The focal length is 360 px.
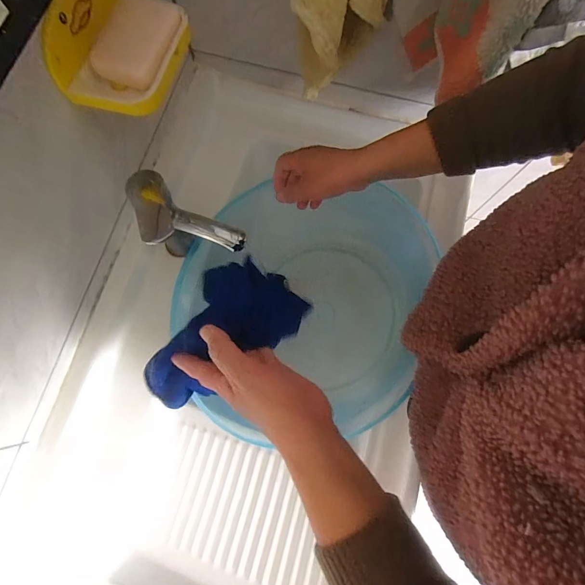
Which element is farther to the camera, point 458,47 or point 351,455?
point 458,47

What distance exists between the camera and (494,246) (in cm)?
23.2

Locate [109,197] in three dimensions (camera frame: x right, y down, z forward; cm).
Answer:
(-24.8, -12.9, 49.6)

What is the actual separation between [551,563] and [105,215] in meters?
0.546

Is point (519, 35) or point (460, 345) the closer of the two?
point (460, 345)

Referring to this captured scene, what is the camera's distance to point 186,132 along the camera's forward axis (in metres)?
0.571

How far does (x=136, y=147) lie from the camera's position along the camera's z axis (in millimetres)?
487

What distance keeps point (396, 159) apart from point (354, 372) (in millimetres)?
305

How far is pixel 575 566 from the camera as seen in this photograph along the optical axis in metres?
0.129

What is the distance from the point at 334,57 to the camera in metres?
0.409

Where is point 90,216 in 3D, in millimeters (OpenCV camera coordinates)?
(-269, -102, 490)

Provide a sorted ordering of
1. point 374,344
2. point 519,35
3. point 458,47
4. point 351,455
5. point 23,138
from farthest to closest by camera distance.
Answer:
1. point 374,344
2. point 23,138
3. point 458,47
4. point 519,35
5. point 351,455

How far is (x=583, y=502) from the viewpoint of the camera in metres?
0.138

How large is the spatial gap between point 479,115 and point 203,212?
0.418m

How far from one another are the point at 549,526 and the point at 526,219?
152 mm

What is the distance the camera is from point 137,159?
0.495 m

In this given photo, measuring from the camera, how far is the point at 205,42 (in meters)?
0.539

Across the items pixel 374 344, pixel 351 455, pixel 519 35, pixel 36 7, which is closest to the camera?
pixel 36 7

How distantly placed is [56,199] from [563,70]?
0.556m

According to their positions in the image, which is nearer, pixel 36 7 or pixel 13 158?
pixel 36 7

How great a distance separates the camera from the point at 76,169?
1.518 ft

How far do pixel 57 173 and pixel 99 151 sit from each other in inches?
2.21

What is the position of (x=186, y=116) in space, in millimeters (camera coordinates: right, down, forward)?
(-169, -283, 574)
